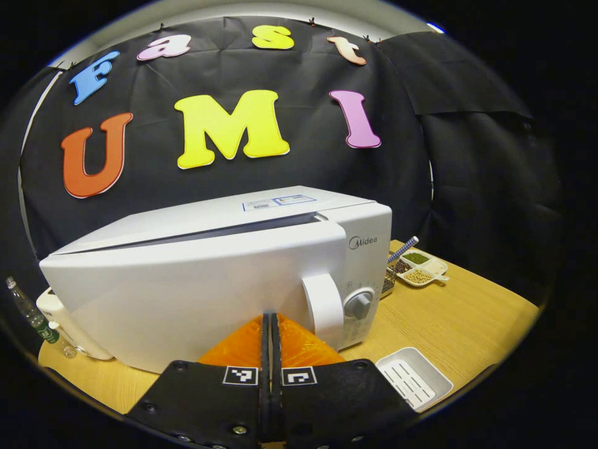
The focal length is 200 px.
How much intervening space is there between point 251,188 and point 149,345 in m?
0.526

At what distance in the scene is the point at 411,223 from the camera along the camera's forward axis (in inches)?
30.24

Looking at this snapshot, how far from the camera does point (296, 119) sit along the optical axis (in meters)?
0.584

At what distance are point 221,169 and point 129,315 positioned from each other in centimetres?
51.3

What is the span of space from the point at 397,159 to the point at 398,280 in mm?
558

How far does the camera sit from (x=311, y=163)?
61.8 cm

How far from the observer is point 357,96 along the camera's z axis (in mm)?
599

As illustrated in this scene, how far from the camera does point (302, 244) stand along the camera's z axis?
0.126m

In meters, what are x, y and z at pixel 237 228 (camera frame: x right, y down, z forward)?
(-0.046, 0.003, 0.143)

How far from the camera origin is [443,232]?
2.418 ft

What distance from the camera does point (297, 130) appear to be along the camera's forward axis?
0.592 metres

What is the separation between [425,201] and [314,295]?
2.879 ft

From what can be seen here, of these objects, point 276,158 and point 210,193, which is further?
point 276,158

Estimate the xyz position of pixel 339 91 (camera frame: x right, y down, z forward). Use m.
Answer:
(0.175, -0.566, 0.582)

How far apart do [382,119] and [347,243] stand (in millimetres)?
770

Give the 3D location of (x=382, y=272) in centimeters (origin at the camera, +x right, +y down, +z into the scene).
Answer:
(8.9, 5.6, 19.0)

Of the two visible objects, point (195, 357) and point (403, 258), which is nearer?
point (195, 357)

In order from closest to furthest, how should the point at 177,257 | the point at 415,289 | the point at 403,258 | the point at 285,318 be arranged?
1. the point at 177,257
2. the point at 285,318
3. the point at 415,289
4. the point at 403,258

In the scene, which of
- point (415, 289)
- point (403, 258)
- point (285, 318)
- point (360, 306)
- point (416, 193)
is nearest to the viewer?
point (285, 318)

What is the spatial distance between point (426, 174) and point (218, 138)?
85.5 centimetres

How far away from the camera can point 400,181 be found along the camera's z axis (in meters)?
0.718

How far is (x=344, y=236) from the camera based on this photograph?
0.444ft

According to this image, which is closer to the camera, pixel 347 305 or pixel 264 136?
pixel 347 305
